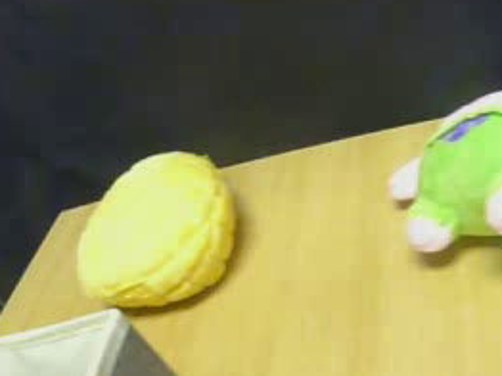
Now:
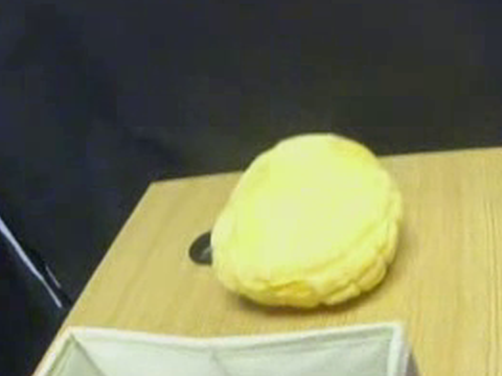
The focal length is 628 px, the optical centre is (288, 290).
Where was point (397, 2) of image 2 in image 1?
[232, 21]
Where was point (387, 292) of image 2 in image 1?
[229, 284]
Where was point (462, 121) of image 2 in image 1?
[317, 119]
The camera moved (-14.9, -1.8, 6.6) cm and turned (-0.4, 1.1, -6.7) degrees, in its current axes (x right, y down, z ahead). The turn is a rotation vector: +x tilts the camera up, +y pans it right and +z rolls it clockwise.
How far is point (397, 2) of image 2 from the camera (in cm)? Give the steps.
Same point in image 1: (232, 21)
Lens distortion: too large to triangulate
Depth by eye ≈ 59.4 cm
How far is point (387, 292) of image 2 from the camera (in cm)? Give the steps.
Same point in image 1: (229, 284)
Lens distortion: small
Without the rotation = (229, 284) rotated by (0.4, -1.1, 6.7) degrees = (218, 272)
Parallax in x = 218 - 387 = -169 px
Pixels from centre = 218 - 288 = -70 px
Depth = (focal length · move right - pixels from centre · move ahead) / parallax = (628 · (-14.9) - (-70) · 6.6) / (-169) = (-9357.2 - (-462)) / (-169) = -8895.2 / (-169) = 52.6 cm
